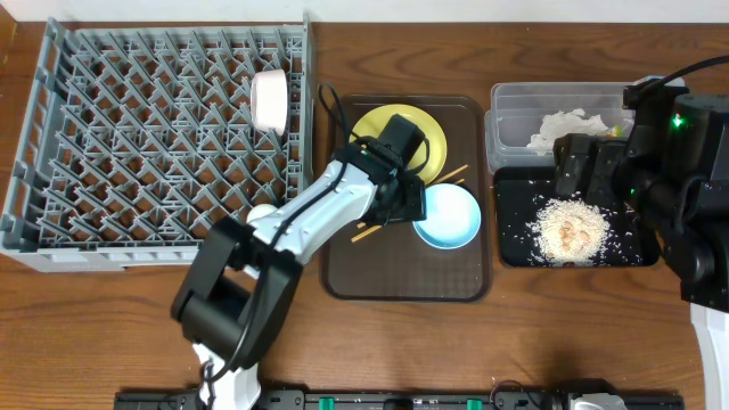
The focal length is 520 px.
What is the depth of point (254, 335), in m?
0.470
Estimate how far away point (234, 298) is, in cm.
49.3
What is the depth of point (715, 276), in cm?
37.2
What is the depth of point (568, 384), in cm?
70.5
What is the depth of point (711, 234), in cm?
37.5
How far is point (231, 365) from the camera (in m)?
0.496
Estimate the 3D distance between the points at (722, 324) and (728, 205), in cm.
9.5
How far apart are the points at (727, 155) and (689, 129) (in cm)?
3.4
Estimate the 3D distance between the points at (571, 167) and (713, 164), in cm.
15.9
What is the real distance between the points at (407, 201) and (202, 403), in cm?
40.0
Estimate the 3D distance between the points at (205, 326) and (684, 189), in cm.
44.0
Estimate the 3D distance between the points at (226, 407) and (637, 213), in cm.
50.4
